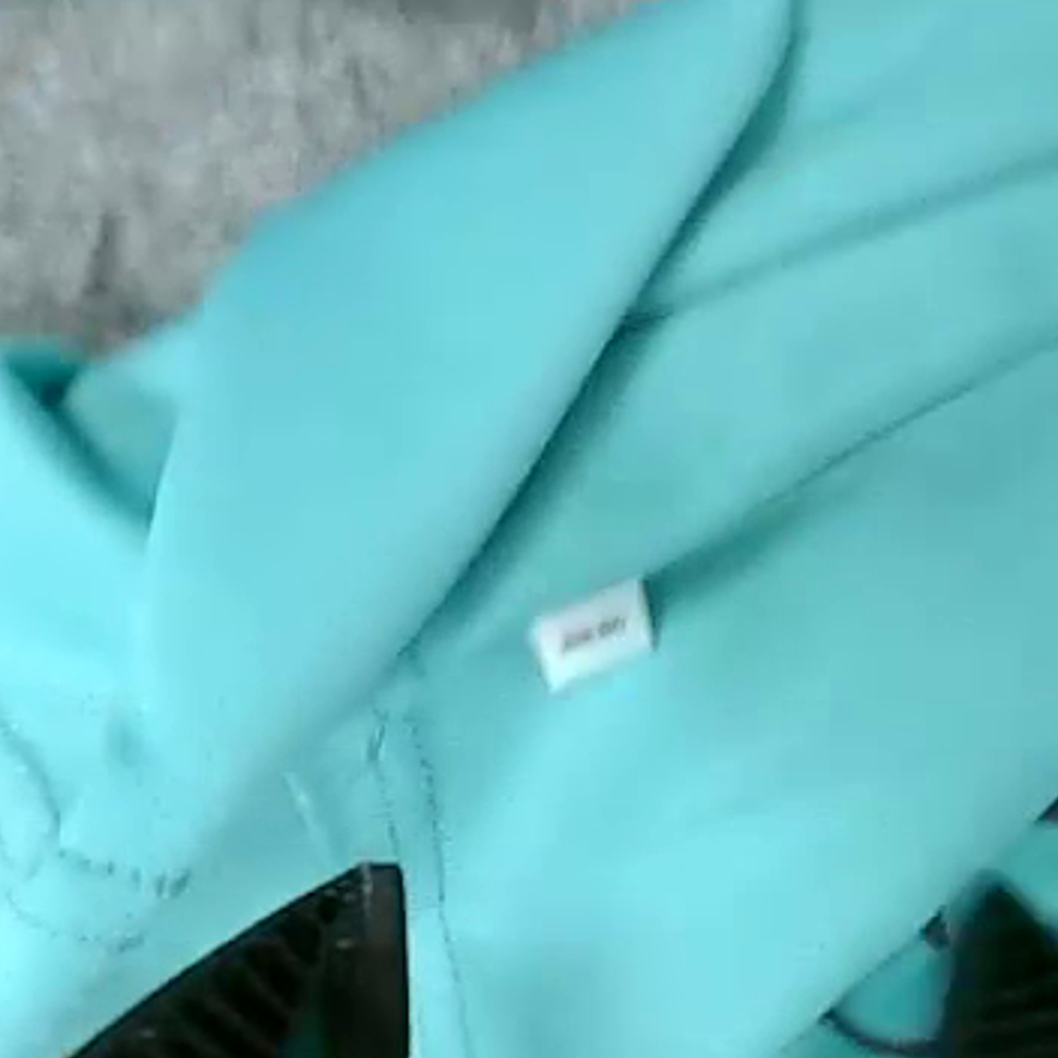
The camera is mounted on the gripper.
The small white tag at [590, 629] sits 15 centimetres from the camera.
